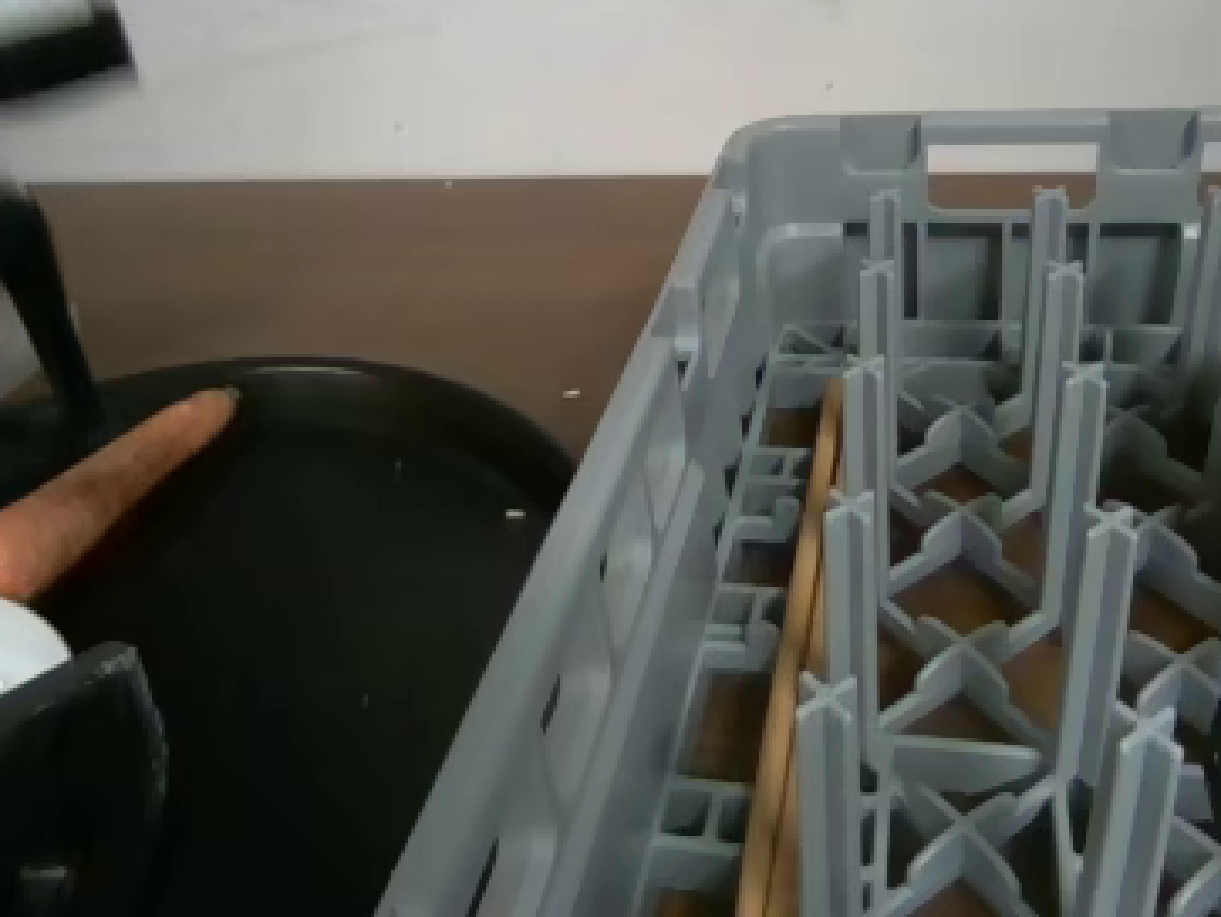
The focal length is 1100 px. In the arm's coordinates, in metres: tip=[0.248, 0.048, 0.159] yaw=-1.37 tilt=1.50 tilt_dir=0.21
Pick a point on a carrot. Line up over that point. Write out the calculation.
Carrot: at (21, 547)
Spot straight below the gripper: below the image
Error right in the image ≈ -0.231 m
Error up in the image ≈ 0.208 m
Image right, in the arm's axes = (cos(yaw), sin(yaw)) = (cos(-1.37), sin(-1.37)) = (0.199, -0.980)
Image up, in the arm's axes = (-sin(yaw), cos(yaw)) = (0.980, 0.199)
Move = error right × image right + error up × image up = -0.231 × (0.199, -0.980) + 0.208 × (0.980, 0.199) = (0.158, 0.268) m
Goal = tip + move = (0.248, 0.048) + (0.158, 0.268) = (0.406, 0.316) m
Length of the move = √(0.158² + 0.268²) = 0.311 m
Lined up already (within 0.02 m)? 0.311 ≥ 0.02, so no
